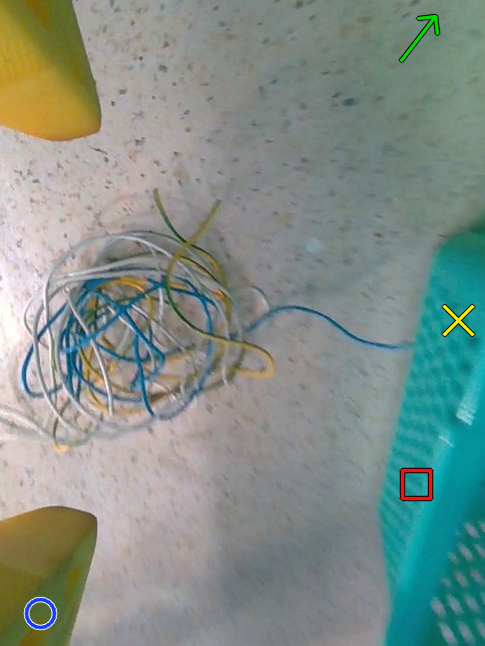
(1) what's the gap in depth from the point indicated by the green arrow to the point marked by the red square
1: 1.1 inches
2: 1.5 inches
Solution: 2
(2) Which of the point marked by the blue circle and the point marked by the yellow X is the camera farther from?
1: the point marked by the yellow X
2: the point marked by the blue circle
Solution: 1
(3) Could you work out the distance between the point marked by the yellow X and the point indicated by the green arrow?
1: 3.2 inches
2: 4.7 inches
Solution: 2
